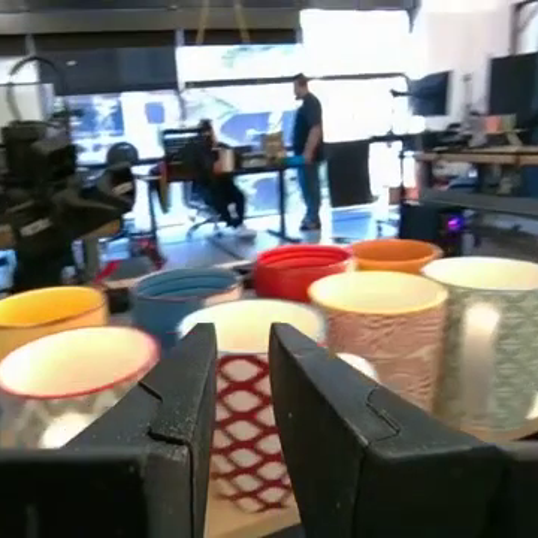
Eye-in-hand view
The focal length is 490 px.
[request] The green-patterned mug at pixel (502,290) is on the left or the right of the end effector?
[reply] Hmm, right.
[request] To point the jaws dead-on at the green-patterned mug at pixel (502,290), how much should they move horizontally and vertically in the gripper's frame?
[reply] Move 17.3 cm right and 6.3 cm down.
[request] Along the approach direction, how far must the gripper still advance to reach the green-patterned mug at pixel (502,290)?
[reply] Around 17.9 cm to go.
